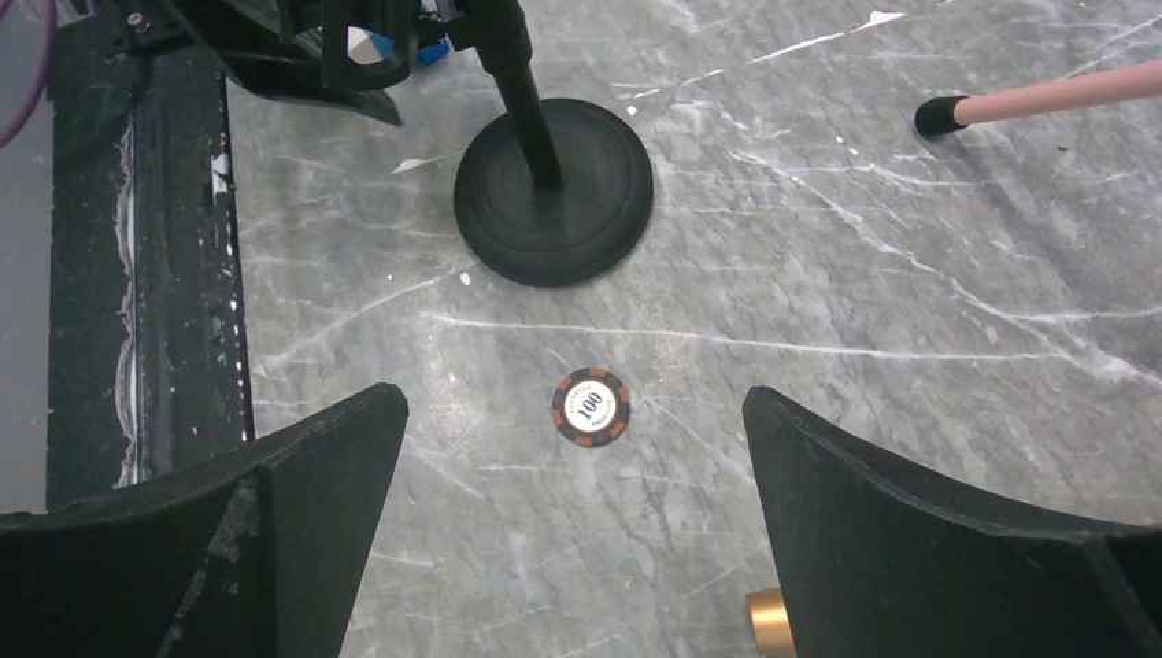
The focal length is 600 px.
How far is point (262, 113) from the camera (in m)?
0.393
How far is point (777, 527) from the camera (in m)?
0.123
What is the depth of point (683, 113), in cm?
35.5
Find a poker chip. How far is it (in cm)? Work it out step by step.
Position in the image: (591, 396)
Edges: (591, 368), (591, 446)
Size in the image = 446 - 368 = 78 px
Real size ≈ 4.0 cm
Distance from the camera = focal length * real size / size in the image = 600 * 4.0 / 78 = 30.8 cm
